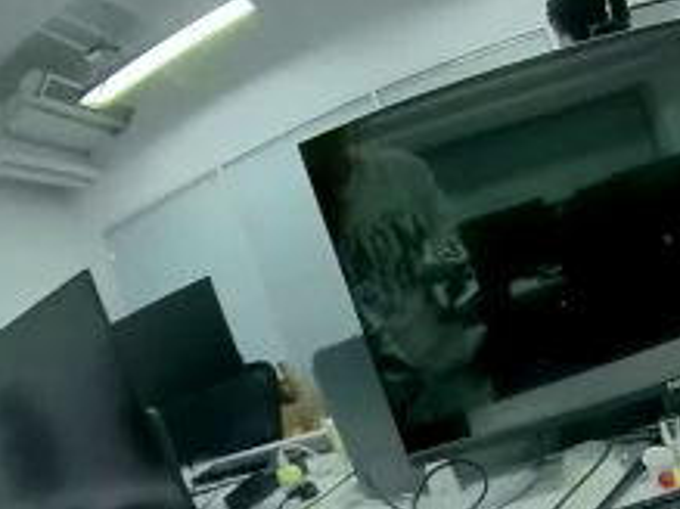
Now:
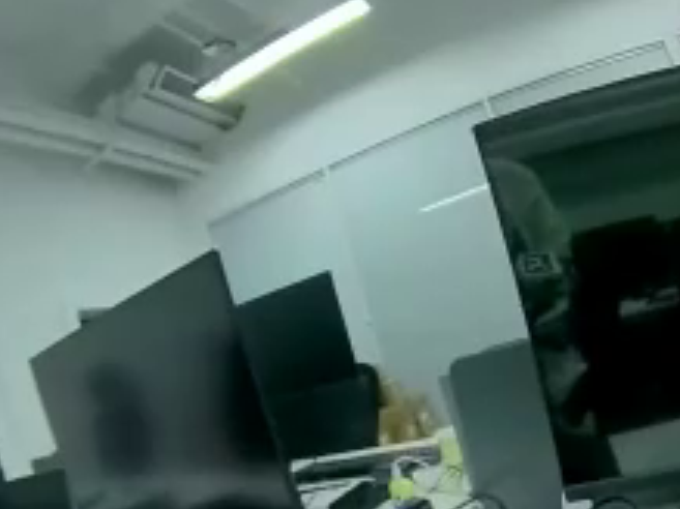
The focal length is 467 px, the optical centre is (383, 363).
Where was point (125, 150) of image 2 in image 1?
[13, 163]
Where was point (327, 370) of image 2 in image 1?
[218, 372]
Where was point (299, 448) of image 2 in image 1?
[197, 450]
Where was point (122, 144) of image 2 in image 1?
[10, 157]
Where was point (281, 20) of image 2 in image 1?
[165, 22]
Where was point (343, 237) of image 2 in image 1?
[241, 236]
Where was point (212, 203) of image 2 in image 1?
[106, 210]
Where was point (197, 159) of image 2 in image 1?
[87, 166]
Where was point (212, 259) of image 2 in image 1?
[87, 276]
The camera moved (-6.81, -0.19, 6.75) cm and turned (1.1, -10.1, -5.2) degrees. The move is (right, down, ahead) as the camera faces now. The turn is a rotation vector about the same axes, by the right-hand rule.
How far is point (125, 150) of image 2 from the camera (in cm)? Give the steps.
Match in image 1: (13, 163)
Lens distortion: too large to triangulate
Estimated depth ≈ 282.1 cm
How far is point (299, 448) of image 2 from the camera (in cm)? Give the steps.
Match in image 1: (197, 450)
Lens distortion: too large to triangulate
Estimated depth ≈ 108.3 cm
